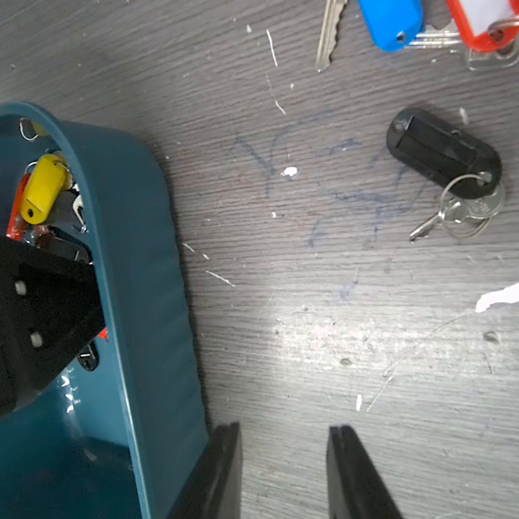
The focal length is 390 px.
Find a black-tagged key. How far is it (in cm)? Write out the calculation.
Pixel: (433, 147)
Endpoints: (389, 125), (497, 184)
Size in pixels = √((497 − 389)² + (184 − 125)²) = 123 px
Real size ≈ 4.9 cm
Depth = focal length × real size / size in pixels = 390 × 4.9 / 123 = 15.5 cm
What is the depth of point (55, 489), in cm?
26.7
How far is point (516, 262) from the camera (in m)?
0.160
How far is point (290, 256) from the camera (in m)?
0.208
